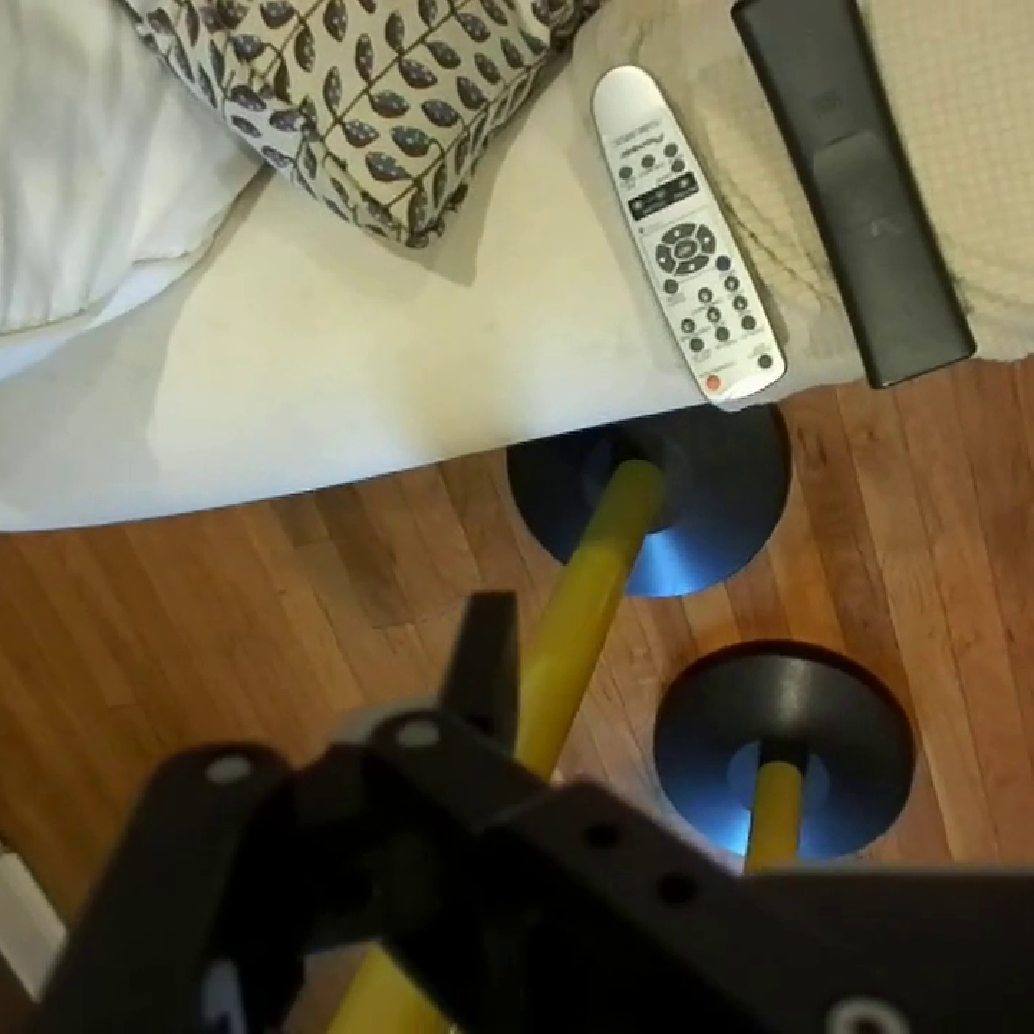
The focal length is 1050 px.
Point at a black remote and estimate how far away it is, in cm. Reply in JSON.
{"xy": [848, 160], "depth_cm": 48.1}
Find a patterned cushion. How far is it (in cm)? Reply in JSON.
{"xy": [368, 88], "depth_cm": 48.5}
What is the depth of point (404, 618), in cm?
146.9
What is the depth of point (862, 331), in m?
0.513
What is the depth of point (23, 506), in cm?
69.6
